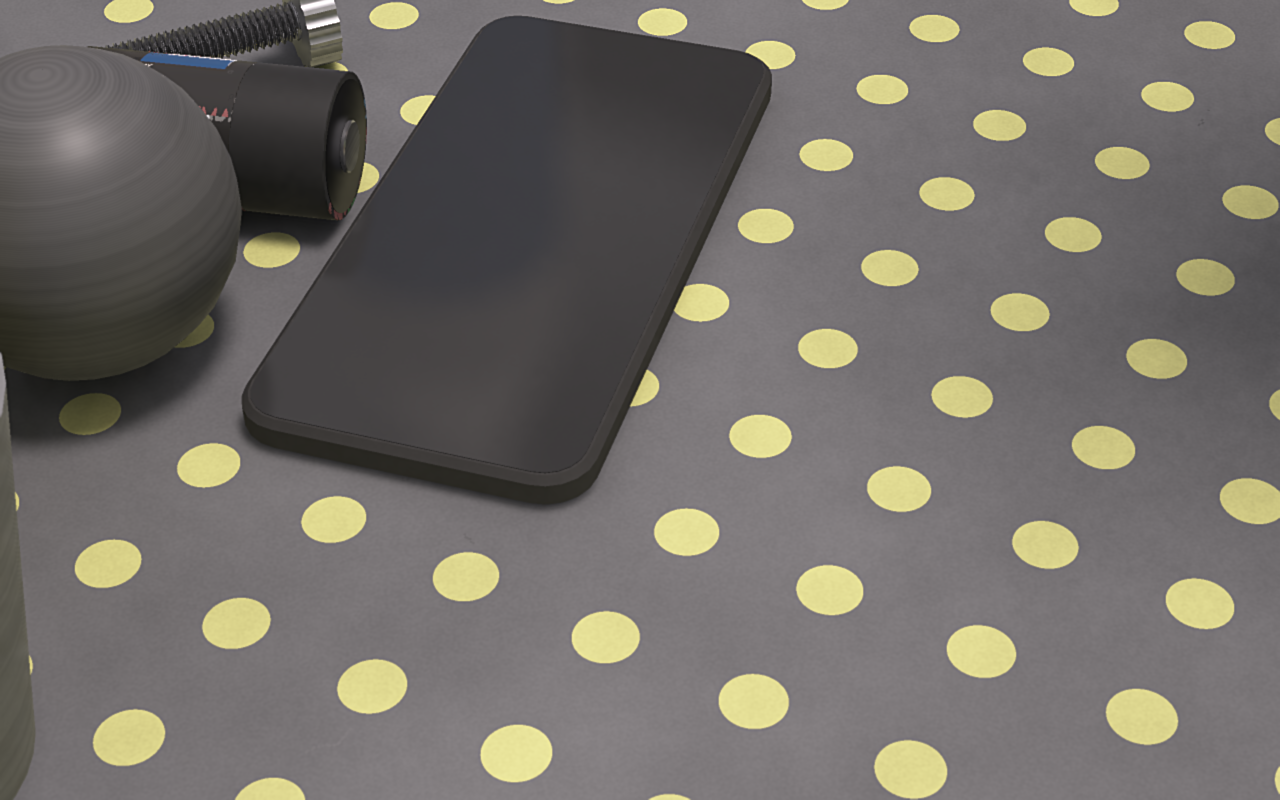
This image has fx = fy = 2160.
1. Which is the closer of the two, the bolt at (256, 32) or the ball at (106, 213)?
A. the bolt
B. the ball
B.
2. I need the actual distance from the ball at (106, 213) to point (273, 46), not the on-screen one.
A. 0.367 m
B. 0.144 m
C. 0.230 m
B.
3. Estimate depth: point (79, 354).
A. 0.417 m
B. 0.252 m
A.
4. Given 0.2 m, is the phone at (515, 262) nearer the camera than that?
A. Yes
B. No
B.
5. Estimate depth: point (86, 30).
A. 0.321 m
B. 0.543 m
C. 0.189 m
B.
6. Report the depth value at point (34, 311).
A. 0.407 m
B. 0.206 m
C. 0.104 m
A.
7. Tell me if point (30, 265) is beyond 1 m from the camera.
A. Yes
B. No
B.
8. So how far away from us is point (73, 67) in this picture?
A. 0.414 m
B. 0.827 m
A.
